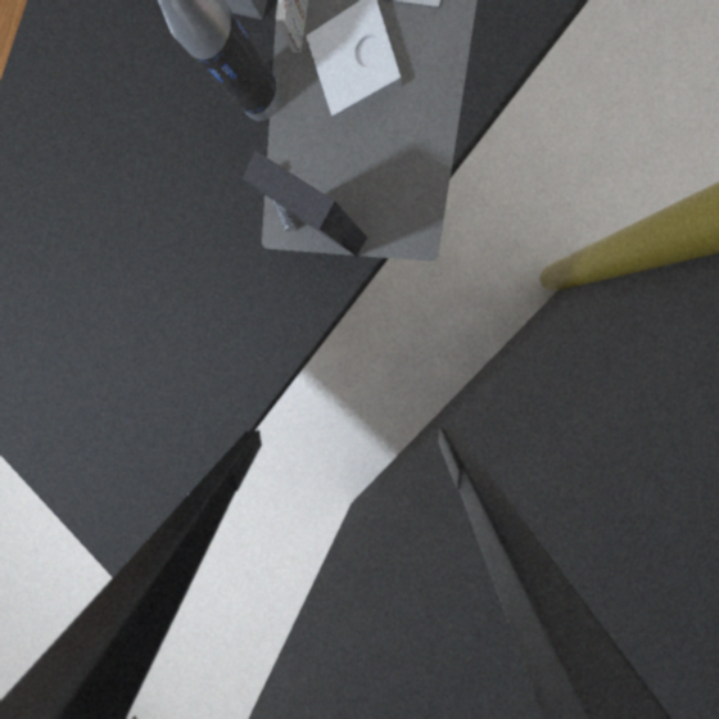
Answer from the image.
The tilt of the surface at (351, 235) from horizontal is 90°.
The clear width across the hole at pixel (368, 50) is 3.4 centimetres.
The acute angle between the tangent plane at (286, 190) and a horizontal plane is 0°.
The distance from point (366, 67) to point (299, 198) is 22.3 centimetres.
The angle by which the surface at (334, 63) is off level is 0°.
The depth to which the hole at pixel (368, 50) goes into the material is 0.5 centimetres.
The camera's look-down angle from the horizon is 74°.
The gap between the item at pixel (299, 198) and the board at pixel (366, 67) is 9.9 centimetres.
